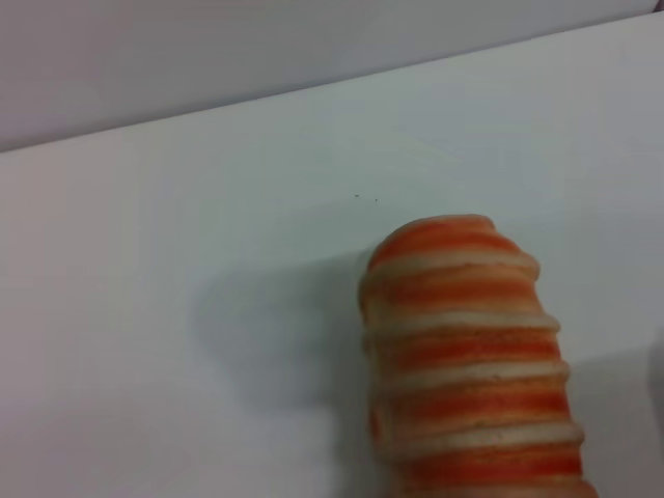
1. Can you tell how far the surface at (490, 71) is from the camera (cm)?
29.7
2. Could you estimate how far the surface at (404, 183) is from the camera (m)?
0.269
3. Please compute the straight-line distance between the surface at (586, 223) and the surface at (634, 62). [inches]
3.7
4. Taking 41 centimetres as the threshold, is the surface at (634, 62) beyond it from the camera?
No
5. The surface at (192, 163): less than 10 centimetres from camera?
No
